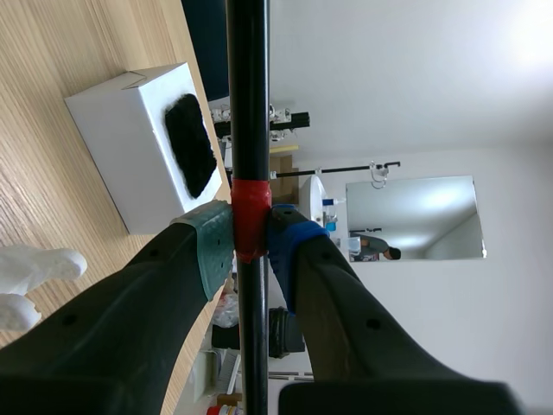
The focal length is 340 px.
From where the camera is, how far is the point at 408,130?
239.3cm

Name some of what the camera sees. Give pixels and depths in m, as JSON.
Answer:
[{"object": "rod", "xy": [248, 96], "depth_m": 0.099}]

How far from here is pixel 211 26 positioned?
59.0 centimetres

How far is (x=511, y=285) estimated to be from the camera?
2361 millimetres

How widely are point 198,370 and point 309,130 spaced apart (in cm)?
166.8

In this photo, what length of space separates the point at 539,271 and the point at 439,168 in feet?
3.284

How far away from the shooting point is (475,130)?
2.390 meters

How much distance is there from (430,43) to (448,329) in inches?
73.11

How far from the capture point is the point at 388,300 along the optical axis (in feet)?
8.072

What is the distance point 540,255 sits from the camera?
7.830 ft

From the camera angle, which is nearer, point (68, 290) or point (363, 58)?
point (68, 290)

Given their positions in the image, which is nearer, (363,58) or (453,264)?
(363,58)

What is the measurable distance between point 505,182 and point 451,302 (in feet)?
3.308

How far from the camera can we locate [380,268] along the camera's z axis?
2.537 metres

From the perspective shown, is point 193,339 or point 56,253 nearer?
point 56,253

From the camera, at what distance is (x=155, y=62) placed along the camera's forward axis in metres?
0.436

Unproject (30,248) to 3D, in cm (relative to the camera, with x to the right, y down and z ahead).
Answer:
(-17.8, 3.0, 23.6)

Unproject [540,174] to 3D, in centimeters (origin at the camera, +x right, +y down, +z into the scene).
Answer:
(196.5, -23.8, 253.6)
